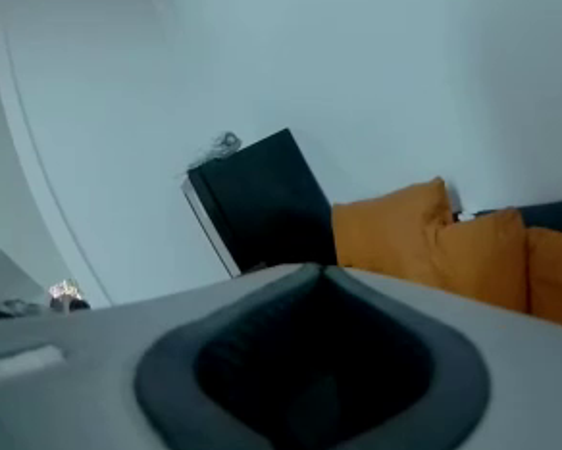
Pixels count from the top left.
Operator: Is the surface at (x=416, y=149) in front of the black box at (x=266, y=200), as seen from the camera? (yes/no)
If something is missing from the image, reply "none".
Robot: yes
